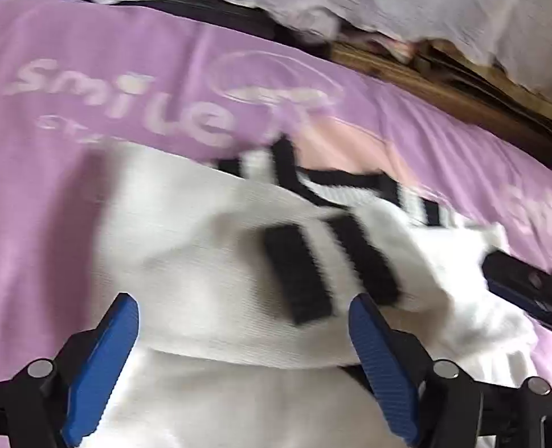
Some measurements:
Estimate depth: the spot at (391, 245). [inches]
8.0 inches
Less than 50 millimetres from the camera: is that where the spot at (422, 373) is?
no
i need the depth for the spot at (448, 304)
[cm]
18.7 centimetres
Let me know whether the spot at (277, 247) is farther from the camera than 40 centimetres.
no
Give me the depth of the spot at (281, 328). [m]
0.173 metres
